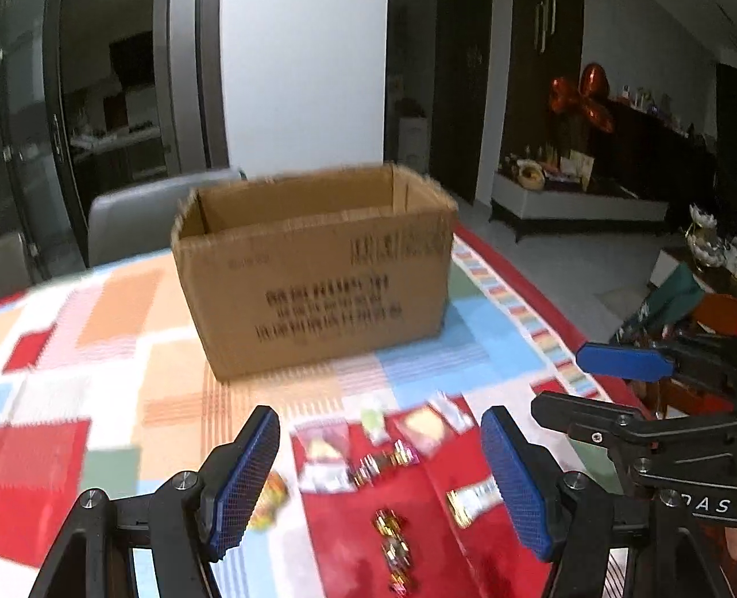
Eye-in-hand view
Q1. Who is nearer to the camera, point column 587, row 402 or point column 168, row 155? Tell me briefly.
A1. point column 587, row 402

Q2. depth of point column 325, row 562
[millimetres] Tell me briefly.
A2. Approximately 187 mm.

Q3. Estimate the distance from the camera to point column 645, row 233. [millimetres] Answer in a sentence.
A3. The depth is 2632 mm.

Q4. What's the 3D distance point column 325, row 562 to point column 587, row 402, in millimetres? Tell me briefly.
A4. Approximately 192 mm.

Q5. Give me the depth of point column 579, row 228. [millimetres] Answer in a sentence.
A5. That's 2429 mm.

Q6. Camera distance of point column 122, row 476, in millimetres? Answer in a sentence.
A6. I'd say 223 mm.

